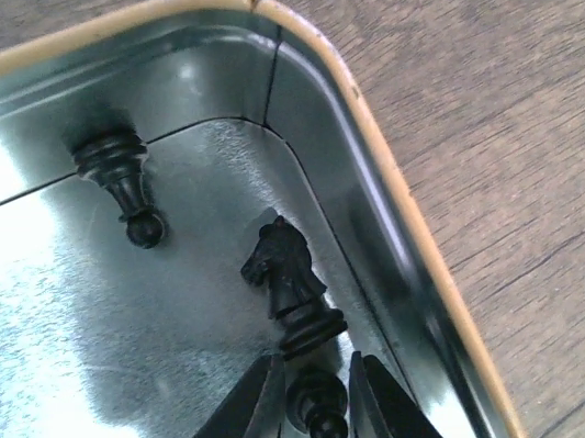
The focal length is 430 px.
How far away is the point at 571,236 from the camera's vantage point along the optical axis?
0.405 ft

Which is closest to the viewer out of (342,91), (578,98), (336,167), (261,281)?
(342,91)

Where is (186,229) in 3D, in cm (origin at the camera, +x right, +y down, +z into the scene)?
(-2.6, 0.3, 10.8)

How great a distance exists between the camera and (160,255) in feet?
0.349

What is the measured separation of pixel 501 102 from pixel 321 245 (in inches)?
2.76

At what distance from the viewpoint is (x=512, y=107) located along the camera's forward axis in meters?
0.125

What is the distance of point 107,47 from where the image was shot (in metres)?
0.064

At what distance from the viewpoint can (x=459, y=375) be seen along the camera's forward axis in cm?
6.6

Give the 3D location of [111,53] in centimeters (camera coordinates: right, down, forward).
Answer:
(-2.7, -2.5, 6.6)

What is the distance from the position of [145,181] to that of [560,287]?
0.119 meters

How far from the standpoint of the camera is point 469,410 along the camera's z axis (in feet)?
0.224

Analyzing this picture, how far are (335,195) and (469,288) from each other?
0.165ft

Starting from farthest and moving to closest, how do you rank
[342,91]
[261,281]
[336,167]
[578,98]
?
1. [578,98]
2. [261,281]
3. [336,167]
4. [342,91]

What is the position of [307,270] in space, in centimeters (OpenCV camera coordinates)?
(0.4, 1.2, 10.2)

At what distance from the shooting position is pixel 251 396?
7.1 centimetres

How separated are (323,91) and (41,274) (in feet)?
0.264

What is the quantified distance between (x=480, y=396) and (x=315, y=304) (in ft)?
0.141

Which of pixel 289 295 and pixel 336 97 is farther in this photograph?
pixel 289 295

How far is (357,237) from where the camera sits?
0.099 metres

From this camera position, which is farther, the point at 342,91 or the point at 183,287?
the point at 183,287

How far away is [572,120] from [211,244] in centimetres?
11.4

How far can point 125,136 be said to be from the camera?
3.67 inches

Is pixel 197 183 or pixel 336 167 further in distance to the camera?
pixel 197 183
